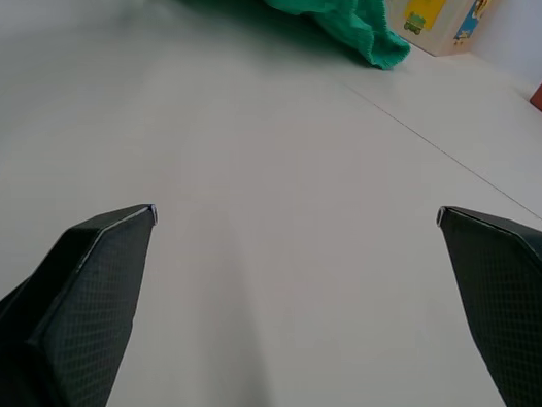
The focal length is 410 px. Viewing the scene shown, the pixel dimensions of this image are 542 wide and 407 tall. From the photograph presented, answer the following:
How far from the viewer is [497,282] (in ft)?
0.247

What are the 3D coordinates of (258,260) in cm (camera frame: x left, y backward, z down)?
(0.6, -18.2, 2.5)

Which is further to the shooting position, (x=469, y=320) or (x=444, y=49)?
(x=444, y=49)

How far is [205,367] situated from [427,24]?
57.7 centimetres

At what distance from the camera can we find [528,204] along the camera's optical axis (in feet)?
0.967

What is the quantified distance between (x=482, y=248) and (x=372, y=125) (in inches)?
10.18

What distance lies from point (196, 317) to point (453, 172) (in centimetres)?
23.2

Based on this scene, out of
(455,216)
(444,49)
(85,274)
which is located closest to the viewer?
(85,274)

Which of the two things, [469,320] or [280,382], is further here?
[280,382]

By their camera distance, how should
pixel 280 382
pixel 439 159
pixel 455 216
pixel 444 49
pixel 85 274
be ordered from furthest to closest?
pixel 444 49
pixel 439 159
pixel 280 382
pixel 455 216
pixel 85 274

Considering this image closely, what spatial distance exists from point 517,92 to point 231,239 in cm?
52.9

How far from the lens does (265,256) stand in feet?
0.606

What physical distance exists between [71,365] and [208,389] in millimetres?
81

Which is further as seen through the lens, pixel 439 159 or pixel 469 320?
pixel 439 159

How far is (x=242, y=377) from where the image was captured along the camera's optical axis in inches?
5.52

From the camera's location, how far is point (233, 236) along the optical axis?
0.618 feet

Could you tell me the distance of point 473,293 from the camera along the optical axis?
0.085 m

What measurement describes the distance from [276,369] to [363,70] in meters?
0.352

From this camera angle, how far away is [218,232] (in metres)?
0.188

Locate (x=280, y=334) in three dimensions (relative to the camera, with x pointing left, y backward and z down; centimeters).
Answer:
(-0.4, -15.7, 5.0)

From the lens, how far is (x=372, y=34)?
0.402 metres

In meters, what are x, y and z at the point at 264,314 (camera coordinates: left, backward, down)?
(0.003, -0.161, 0.044)

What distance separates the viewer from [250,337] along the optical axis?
153 millimetres
